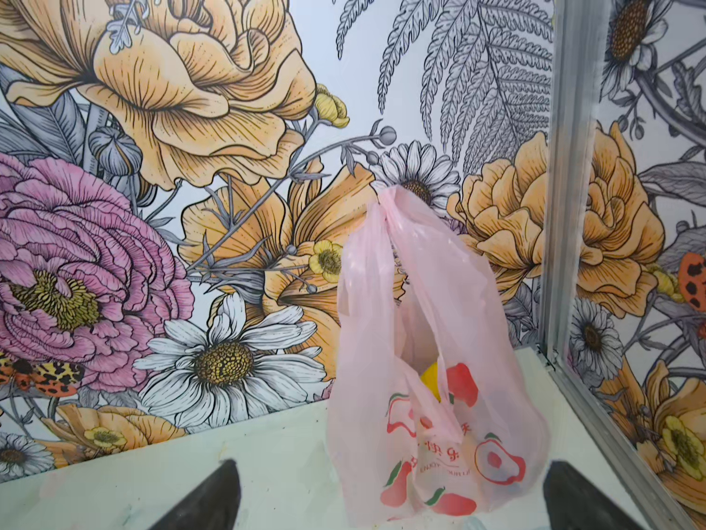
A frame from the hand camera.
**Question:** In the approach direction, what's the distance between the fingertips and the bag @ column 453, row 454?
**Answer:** Approximately 16.8 centimetres.

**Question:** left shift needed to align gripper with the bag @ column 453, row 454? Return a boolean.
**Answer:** False

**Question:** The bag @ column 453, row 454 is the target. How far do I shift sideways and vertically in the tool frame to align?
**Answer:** 6.7 centimetres right; 19.9 centimetres down.

